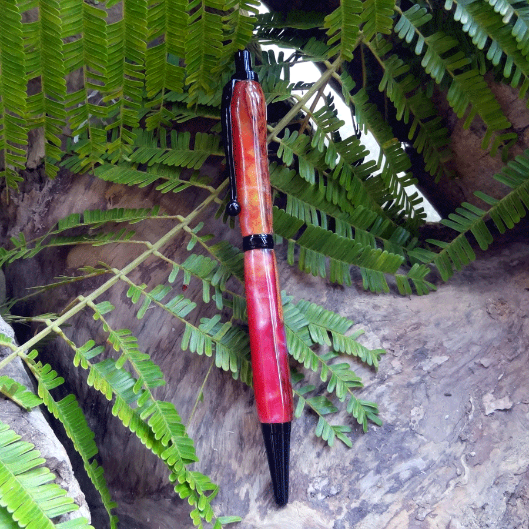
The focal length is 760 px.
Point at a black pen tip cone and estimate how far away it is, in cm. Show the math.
Location: (278, 458)
Edge pixels: (275, 423), (282, 506)
Apparent size = √((282 − 275)² + (506 − 423)²) = 83 px
Real size ≈ 2.5 cm
Distance from the camera = focal length × real size ÷ apparent size = 760 × 2.5 ÷ 83 = 22.9 cm
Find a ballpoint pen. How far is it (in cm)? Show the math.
Location: (260, 261)
Edge pixels: (239, 53), (281, 505)
Apparent size = √((281 − 239)² + (505 − 53)²) = 454 px
Real size ≈ 14.0 cm
Distance from the camera = focal length × real size ÷ apparent size = 760 × 14.0 ÷ 454 = 23.4 cm
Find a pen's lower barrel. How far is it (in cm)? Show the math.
Location: (268, 338)
Edge pixels: (258, 248), (276, 422)
Apparent size = √((276 − 258)² + (422 − 248)²) = 175 px
Real size ≈ 5.3 cm
Distance from the camera = focal length × real size ÷ apparent size = 760 × 5.3 ÷ 175 = 23.0 cm
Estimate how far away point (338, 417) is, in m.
0.238
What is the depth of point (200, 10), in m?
0.227
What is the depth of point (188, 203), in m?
0.276
